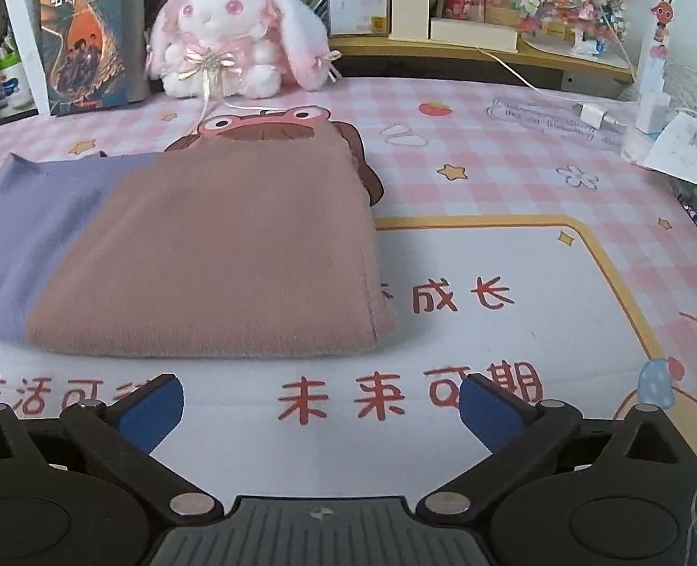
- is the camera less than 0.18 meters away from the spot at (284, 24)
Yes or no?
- No.
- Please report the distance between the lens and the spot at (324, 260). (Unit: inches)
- 9.2 inches.
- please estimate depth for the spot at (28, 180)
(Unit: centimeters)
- 32.2 centimeters.
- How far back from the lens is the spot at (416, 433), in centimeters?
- 19.0 centimeters.
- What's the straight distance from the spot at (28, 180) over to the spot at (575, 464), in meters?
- 0.449 meters.
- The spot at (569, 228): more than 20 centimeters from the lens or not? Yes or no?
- Yes.
